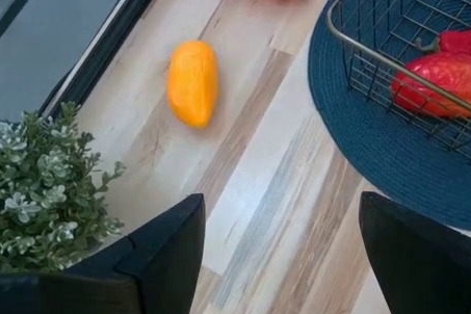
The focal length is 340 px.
Shift the hand to face the bushy potted plant: how much over and up or down, in millimetres? 172 millimeters left and 61 millimeters down.
Compute the distance along the gripper's forward axis from the finger tips to the bushy potted plant. Use millimetres. 99 millimeters.
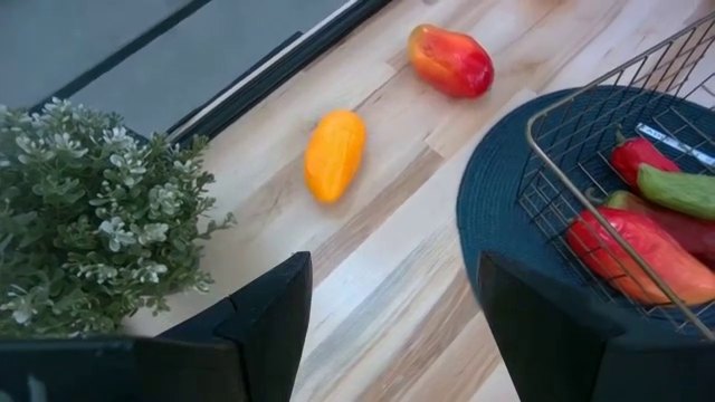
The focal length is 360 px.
Compute the distance along the gripper's forward axis from the finger tips to the orange pepper seen at (x=336, y=145). Use millimetres. 282 millimeters.
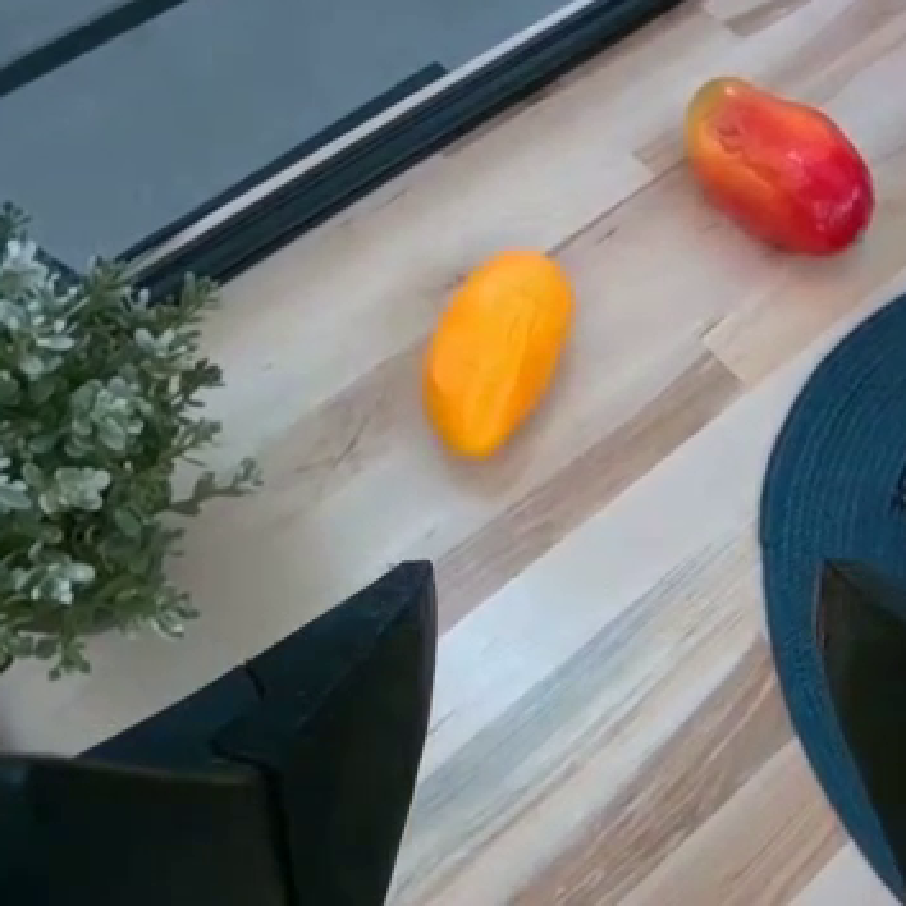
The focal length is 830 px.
Compute the distance along the gripper's forward axis from the finger tips to the orange pepper seen at (x=502, y=326). Use millimetres. 283 millimeters.
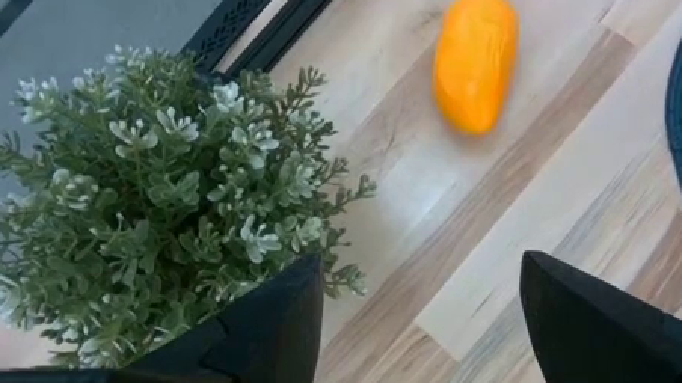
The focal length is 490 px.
Compute the distance along the gripper's forward axis from the finger tips to the bushy potted plant. Use millimetres. 96 millimeters.
